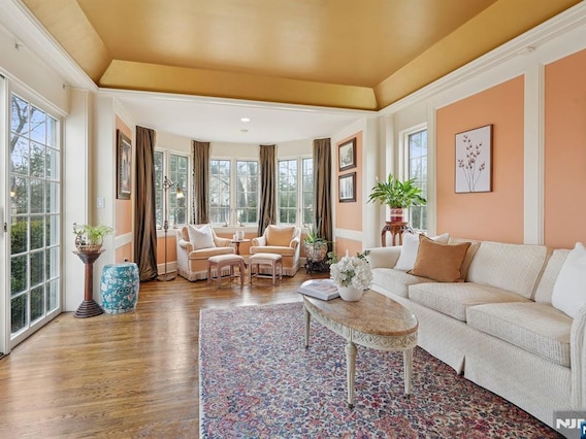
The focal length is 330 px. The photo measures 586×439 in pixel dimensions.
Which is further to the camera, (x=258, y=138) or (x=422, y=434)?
(x=258, y=138)

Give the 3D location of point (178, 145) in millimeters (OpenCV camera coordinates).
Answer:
(-2175, -1408, 6273)

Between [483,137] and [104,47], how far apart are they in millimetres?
4042

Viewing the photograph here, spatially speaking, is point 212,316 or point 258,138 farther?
point 258,138

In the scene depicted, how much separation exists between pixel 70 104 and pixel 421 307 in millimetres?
4165

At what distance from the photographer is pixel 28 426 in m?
1.74

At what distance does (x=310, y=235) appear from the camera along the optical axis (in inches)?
239

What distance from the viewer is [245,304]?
400cm

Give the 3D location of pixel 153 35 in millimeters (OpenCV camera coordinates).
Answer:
(-1370, -1804, 3219)

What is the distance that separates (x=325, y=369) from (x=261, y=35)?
3.05 meters

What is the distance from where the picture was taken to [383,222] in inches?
193

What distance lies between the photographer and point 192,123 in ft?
17.2

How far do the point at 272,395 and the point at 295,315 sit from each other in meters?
1.51

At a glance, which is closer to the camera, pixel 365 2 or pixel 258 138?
pixel 365 2

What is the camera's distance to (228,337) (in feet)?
9.63

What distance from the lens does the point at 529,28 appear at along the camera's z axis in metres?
2.72

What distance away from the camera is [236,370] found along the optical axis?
7.69 ft

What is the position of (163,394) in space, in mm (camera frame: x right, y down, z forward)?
(-815, 1099, 2068)

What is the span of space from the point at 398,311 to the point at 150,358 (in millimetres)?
1913

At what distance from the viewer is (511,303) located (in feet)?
7.68

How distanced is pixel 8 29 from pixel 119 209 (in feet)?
7.55

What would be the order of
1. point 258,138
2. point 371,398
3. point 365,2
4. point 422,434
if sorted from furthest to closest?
point 258,138 → point 365,2 → point 371,398 → point 422,434

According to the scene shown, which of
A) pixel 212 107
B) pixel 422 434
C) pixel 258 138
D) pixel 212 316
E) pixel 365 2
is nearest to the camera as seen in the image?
pixel 422 434
